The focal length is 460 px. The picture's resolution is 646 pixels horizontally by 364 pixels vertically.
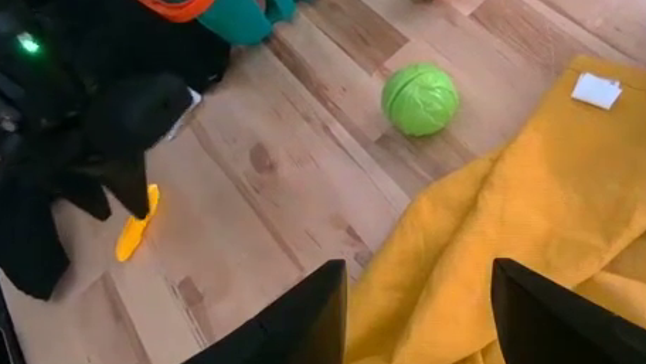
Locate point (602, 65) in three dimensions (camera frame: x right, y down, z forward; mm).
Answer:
(183, -77, 282)

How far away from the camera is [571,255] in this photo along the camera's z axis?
0.243 meters

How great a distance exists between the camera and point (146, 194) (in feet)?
1.209

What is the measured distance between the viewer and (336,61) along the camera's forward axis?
1.275ft

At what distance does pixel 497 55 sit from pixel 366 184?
13.8 centimetres

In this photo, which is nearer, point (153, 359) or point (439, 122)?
point (439, 122)

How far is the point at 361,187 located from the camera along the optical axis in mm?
334

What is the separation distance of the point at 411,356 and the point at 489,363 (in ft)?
0.156

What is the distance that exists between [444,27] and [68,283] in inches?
14.69

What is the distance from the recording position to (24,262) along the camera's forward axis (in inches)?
16.17

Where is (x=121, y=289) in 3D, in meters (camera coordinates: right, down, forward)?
(-0.158, 0.086, 0.384)

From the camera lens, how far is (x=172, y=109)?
0.306 meters

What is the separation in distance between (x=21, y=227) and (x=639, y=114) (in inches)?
18.94

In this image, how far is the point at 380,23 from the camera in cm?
38.7

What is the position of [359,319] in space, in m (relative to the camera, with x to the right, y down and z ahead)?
(0.023, 0.084, 0.277)

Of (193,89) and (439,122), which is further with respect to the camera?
(193,89)

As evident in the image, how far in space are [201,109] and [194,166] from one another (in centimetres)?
5.5

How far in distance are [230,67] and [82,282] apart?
0.221 meters

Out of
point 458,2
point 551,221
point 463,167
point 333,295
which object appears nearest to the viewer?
point 333,295

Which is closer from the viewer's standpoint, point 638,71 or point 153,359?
point 638,71

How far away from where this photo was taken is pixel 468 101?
32.7 cm

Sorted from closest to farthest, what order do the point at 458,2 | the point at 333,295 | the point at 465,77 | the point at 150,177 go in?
the point at 333,295 < the point at 465,77 < the point at 458,2 < the point at 150,177

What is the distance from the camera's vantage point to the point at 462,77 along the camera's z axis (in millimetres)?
337
